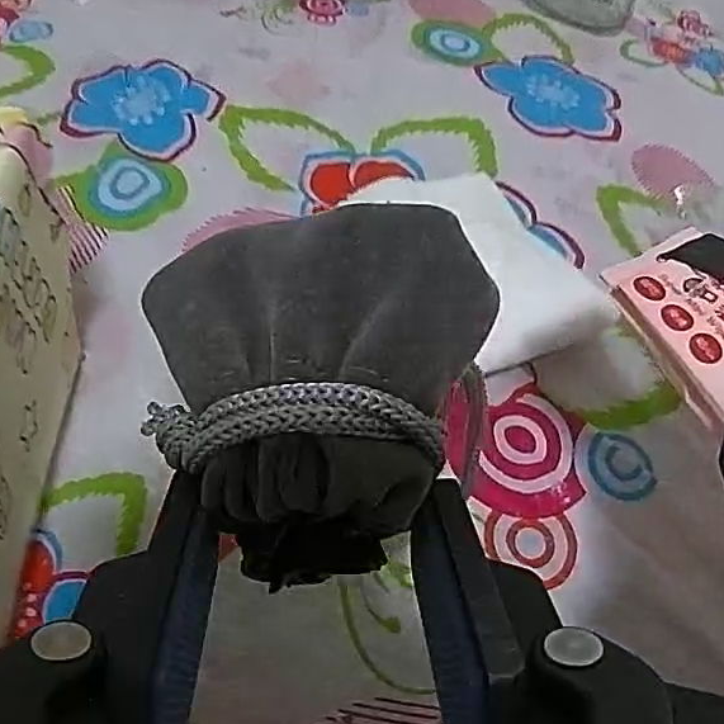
How wide is the grey drawstring pouch near (316, 345), so I know how far to open the claw? (in cm)
5.1
Judging from the image, how far is the grey drawstring pouch near (316, 345) from the white cloth near (549, 304)? (in cm)
17.1
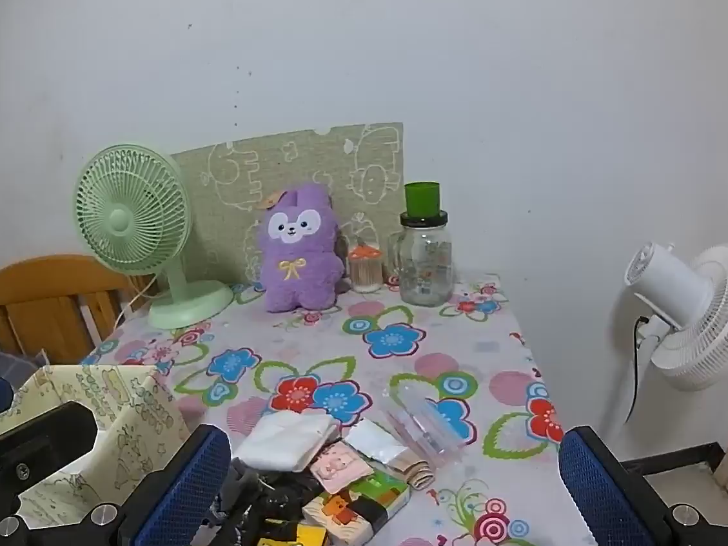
How wide is the purple plush near (301, 268), so I know how far to open the claw? (in cm)
12.4
Judging from the image, how far is the yellow patterned fabric bin near (144, 431) from the white soft cloth near (284, 439)? (in cm)
12.9
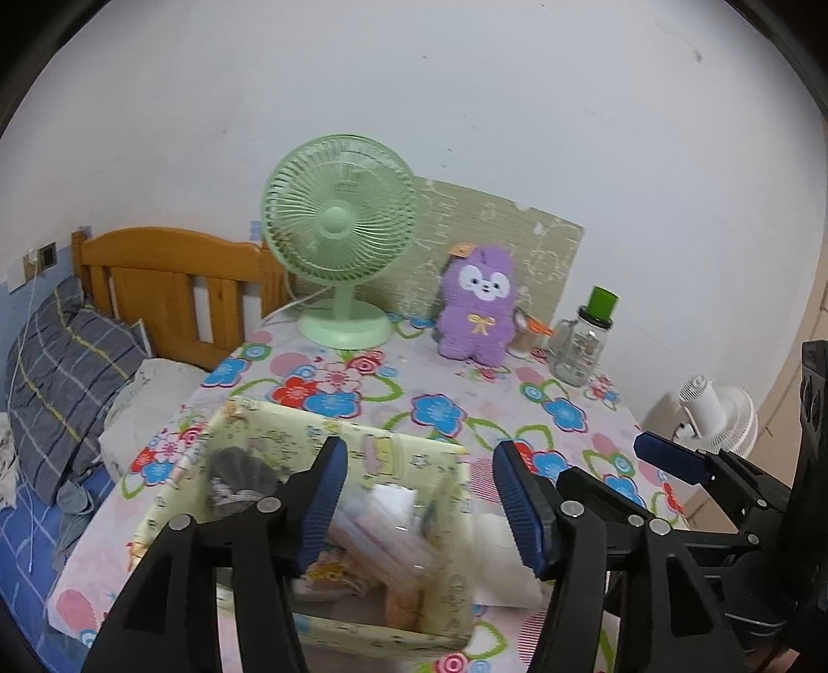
How wide is the purple plush toy near (475, 323), so I know how far to open the claw? (in cm)
12.3
Judging from the image, how far is the purple plush toy near (475, 323) from the white soft cloth near (162, 386)? (in cm)
57.4
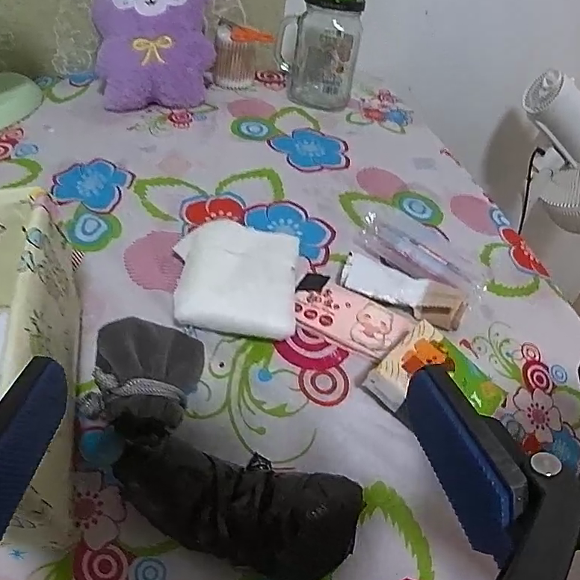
How wide is the white cloth near (238, 279), so I know how far to open the claw? (in cm)
7.1
Judging from the image, how far is the white cloth near (238, 279) from the purple plush toy near (155, 52)? (in cm)
31.5
